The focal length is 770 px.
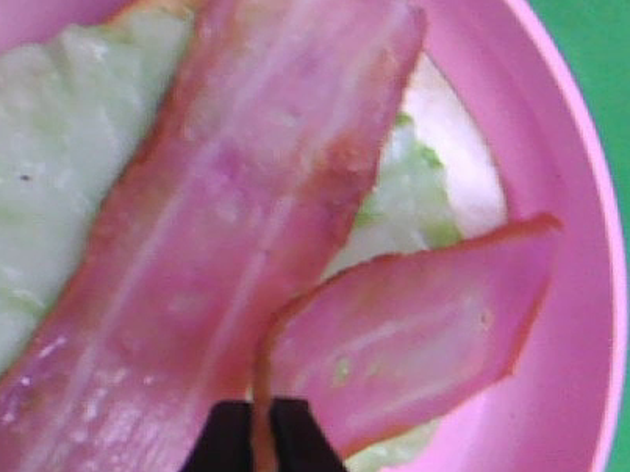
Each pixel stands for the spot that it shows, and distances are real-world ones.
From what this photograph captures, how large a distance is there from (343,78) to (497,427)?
9.7 cm

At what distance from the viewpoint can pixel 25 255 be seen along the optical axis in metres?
0.14

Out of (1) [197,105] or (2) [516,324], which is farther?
(2) [516,324]

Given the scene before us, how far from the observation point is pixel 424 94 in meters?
0.17

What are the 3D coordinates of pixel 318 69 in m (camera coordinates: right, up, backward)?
(0.001, 0.032, -0.151)

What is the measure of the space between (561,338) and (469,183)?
47mm

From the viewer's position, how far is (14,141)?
13.7 centimetres

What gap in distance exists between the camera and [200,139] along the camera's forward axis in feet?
0.47

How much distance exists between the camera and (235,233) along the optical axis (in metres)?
0.15

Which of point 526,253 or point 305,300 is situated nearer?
point 305,300

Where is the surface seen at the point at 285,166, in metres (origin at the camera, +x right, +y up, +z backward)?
(-0.006, 0.013, -0.150)

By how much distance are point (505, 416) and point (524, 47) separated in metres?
0.09

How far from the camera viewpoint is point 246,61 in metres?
0.15

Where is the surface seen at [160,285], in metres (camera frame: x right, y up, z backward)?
(-0.029, -0.009, -0.142)

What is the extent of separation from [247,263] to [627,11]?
12.7cm

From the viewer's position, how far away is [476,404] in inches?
7.67

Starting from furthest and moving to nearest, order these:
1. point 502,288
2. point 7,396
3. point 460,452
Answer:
point 460,452
point 502,288
point 7,396

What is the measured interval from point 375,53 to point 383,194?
0.091 ft

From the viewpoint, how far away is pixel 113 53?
0.14 m

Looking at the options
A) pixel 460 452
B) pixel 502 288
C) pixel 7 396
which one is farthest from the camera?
pixel 460 452

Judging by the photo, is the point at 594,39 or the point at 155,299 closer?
the point at 155,299

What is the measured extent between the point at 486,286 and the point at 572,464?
0.05 meters

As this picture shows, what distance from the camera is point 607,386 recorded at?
0.18 m
